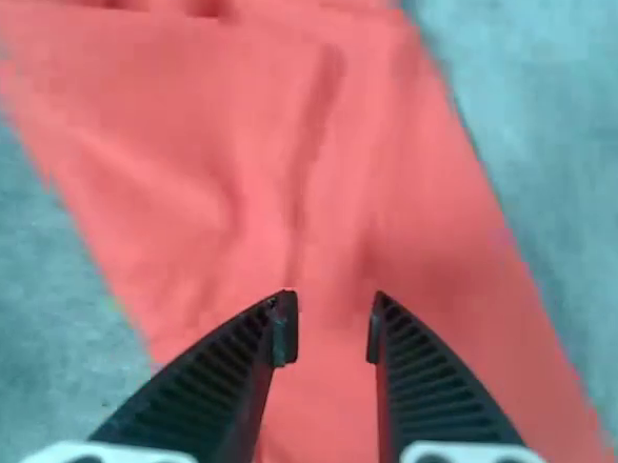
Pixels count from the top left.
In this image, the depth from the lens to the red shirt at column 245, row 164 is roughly 6.3 inches.
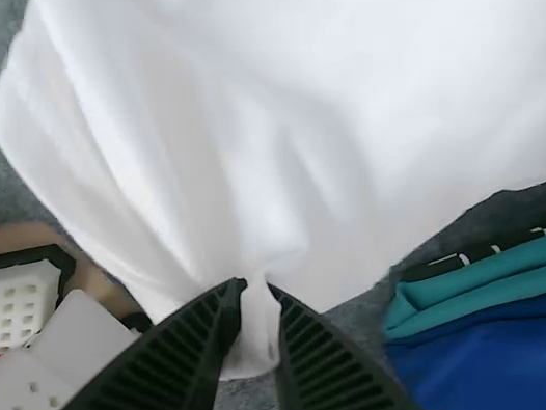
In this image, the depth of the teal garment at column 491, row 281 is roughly 8.1 inches.
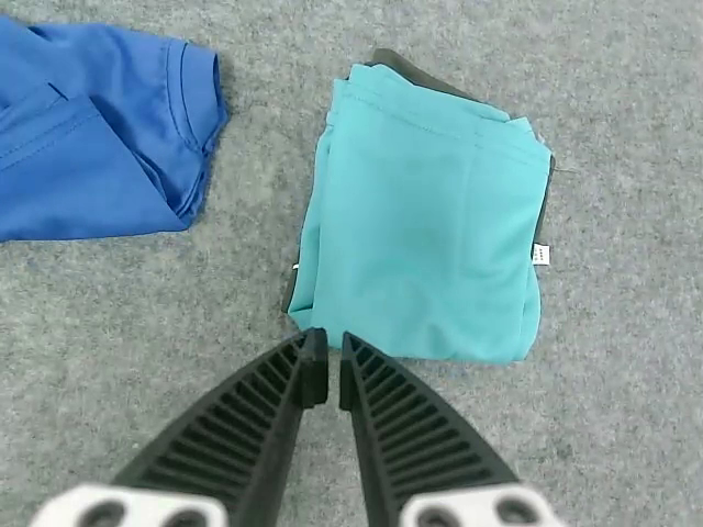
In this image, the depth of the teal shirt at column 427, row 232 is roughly 11.9 inches.
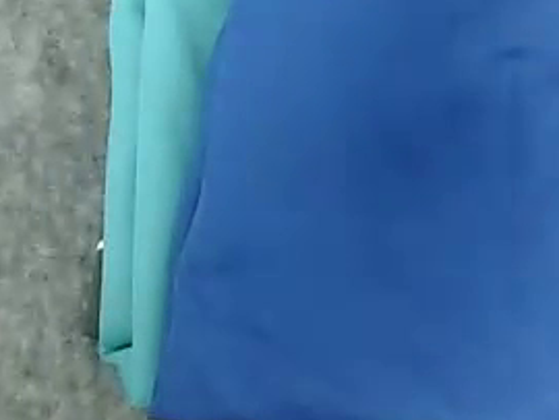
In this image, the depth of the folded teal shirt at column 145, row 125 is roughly 10.4 inches.
